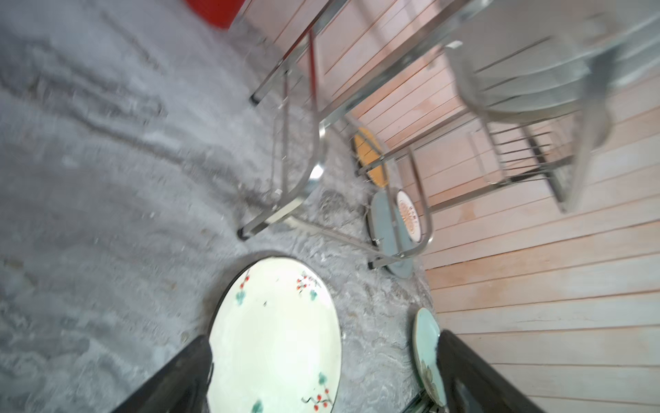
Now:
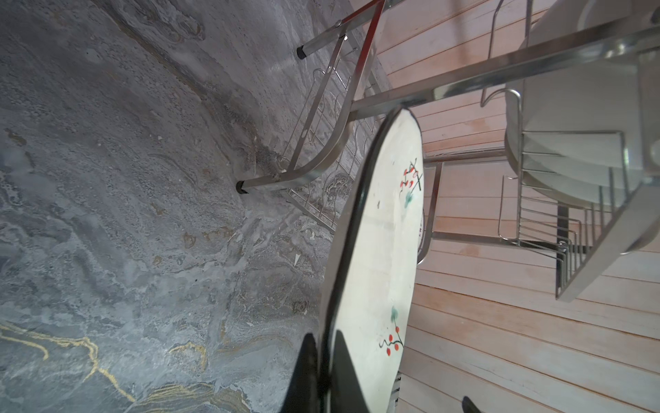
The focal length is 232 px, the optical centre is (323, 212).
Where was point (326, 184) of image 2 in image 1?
[317, 205]
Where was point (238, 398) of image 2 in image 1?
out of view
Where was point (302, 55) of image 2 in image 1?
[256, 101]
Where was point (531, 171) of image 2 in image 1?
[495, 106]
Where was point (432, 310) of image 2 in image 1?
[458, 287]
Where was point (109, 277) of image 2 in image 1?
[141, 373]
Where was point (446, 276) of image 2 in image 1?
[456, 248]
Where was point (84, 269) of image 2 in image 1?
[113, 374]
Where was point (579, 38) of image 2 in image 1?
out of view
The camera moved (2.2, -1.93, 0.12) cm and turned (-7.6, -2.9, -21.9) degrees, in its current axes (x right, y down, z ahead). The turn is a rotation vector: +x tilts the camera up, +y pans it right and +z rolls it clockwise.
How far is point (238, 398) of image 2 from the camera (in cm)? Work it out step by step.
Same point in image 1: out of view, so can't triangulate
Depth ≈ 30.6 cm
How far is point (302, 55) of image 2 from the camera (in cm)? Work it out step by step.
Same point in image 1: (256, 101)
Lens distortion: small, but non-square pixels can throw off triangulation
Depth ≈ 36.5 cm
